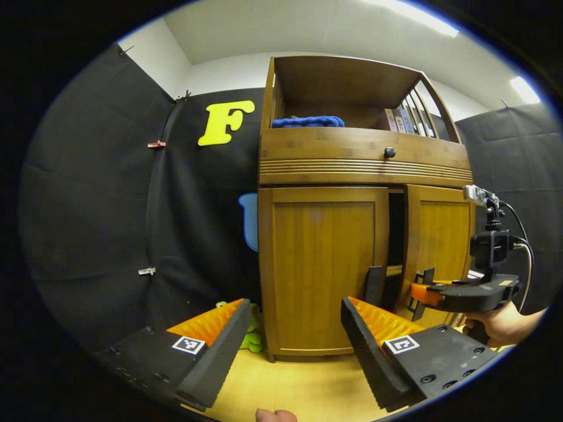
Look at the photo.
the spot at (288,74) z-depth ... 20.8 in.
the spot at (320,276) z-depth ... 13.4 in.
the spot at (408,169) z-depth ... 12.3 in.
